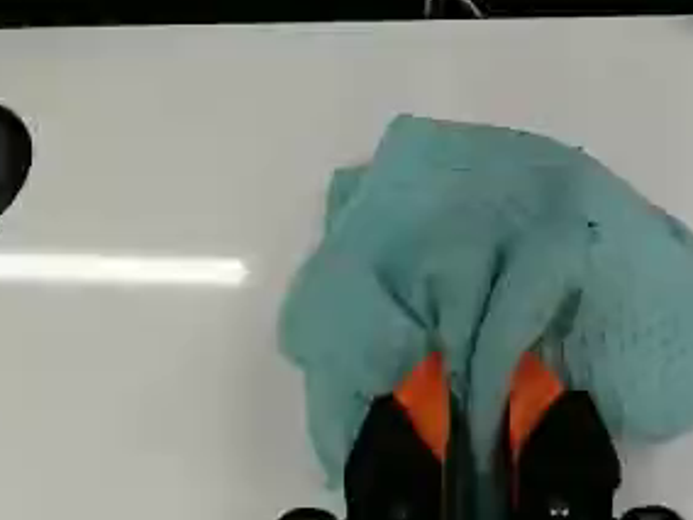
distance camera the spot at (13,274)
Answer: 33.8 cm
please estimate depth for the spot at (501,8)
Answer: 34.9 cm
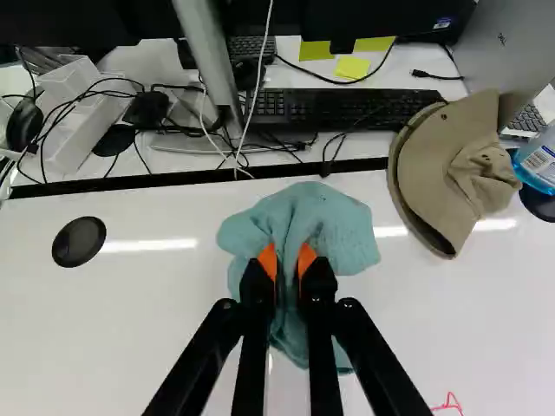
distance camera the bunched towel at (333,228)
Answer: 15.9 cm
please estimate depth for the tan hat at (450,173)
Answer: 36.1 cm
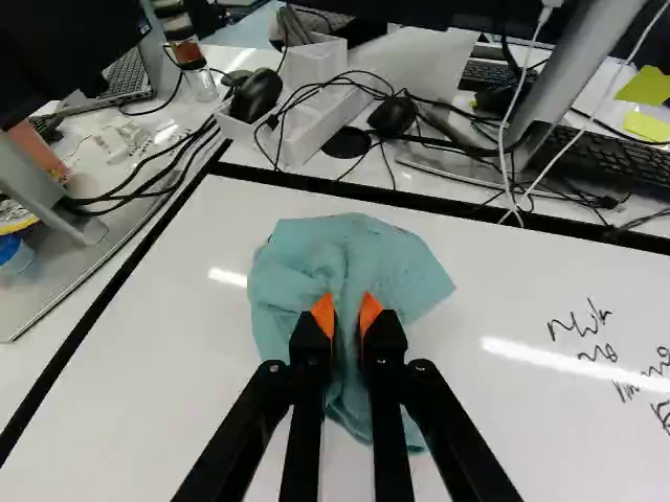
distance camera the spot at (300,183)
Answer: 37.9 cm
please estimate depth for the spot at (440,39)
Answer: 37.5 cm
